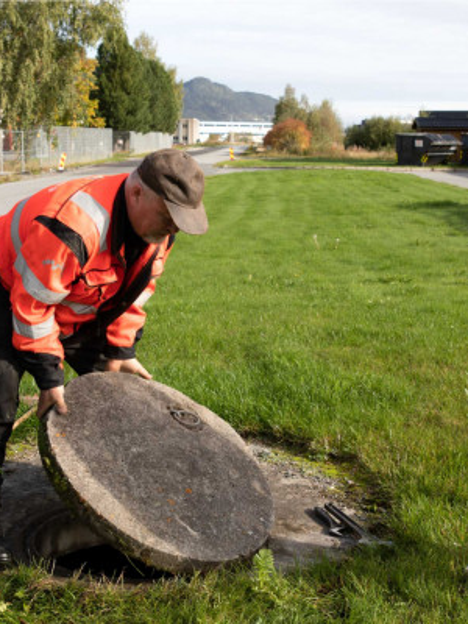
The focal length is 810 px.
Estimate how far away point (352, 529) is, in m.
3.772
